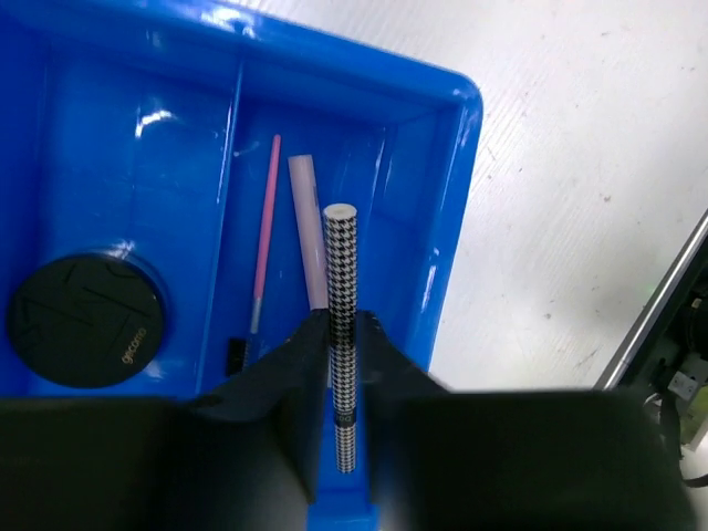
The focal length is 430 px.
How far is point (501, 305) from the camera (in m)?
0.286
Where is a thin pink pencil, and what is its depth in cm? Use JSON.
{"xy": [269, 204], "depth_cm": 22.0}
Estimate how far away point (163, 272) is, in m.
0.216
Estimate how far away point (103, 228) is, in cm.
20.4
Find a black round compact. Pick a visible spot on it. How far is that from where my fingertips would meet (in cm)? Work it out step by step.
Where the fingertips would meet: pixel (340, 318), depth ≈ 14.9 cm
Black round compact: pixel (86, 315), depth ≈ 18.6 cm
Ahead = object depth - fingertip depth = 18.6 - 14.9 = 3.7 cm
Right of the fingertips ≈ -11.1 cm
Down from the fingertips ≈ 0.3 cm
Total distance = sqrt(ahead^2 + right^2 + down^2) = sqrt(3.7^2 + (-11.1)^2 + 0.3^2) = 11.7 cm
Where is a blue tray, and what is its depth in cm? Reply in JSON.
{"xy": [144, 107], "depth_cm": 19.7}
